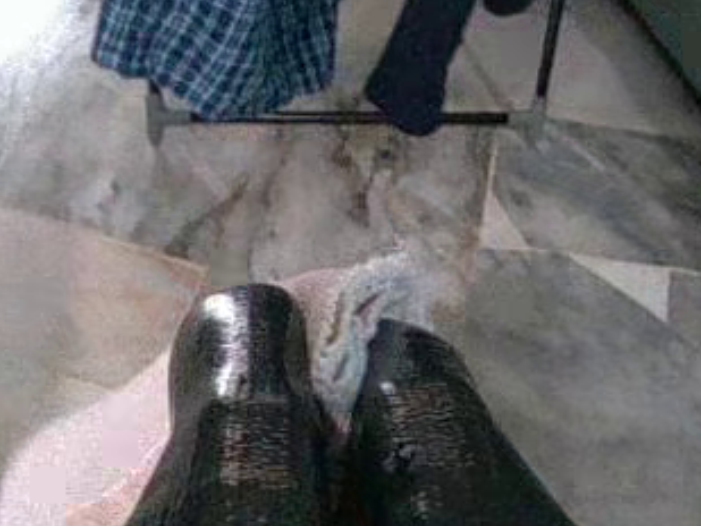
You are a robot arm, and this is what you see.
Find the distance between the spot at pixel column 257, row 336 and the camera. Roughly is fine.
about 8 cm

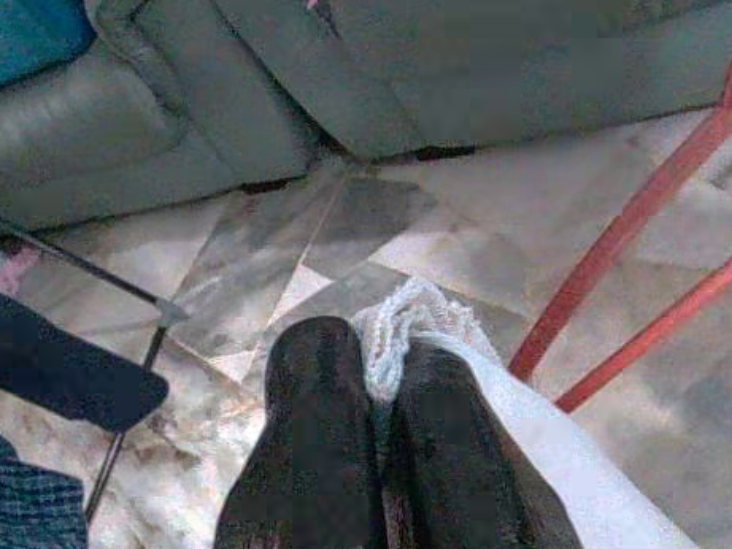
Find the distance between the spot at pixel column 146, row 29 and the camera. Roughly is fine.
about 106 cm

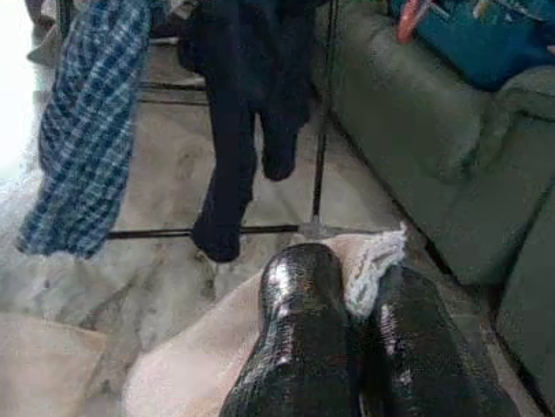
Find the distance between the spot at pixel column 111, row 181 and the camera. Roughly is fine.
about 65 cm

